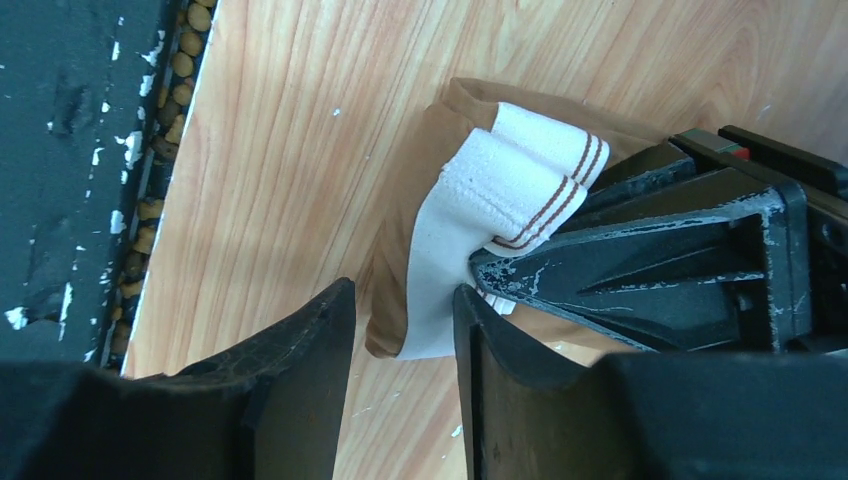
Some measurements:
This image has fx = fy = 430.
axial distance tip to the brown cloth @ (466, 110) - 0.027 m
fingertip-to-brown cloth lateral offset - right 0.019 m
